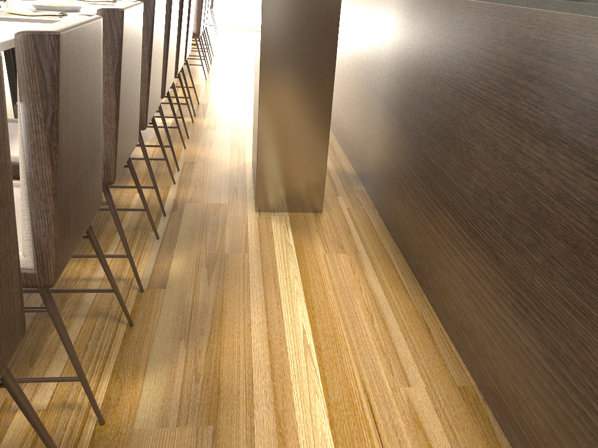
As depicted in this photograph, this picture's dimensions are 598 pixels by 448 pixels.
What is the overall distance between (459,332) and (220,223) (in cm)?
113

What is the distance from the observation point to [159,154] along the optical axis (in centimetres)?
303

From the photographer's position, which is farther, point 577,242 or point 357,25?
point 357,25

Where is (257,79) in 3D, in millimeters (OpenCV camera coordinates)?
(-192, -569, 2385)

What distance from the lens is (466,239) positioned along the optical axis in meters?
1.52

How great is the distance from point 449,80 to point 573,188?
0.72m

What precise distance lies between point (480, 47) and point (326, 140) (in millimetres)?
936

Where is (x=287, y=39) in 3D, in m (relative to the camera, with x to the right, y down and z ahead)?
(-0.05, -0.66, 2.09)

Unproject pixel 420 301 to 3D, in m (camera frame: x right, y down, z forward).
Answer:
(0.42, 0.35, 1.81)

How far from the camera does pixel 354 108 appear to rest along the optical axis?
118 inches

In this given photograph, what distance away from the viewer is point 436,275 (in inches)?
68.8

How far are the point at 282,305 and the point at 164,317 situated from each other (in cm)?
38

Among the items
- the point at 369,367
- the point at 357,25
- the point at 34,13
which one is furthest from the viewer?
the point at 357,25

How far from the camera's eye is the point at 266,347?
1541 millimetres

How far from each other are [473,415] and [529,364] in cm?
25

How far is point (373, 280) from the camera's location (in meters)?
1.92

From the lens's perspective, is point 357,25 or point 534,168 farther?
point 357,25

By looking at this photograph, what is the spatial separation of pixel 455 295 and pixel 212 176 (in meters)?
1.57

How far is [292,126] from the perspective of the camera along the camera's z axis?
2.24 metres

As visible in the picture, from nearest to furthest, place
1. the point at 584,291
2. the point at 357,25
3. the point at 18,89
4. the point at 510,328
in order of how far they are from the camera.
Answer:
the point at 18,89
the point at 584,291
the point at 510,328
the point at 357,25

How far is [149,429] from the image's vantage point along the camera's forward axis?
4.08ft

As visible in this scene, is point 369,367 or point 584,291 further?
point 369,367

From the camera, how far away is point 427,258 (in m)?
1.83
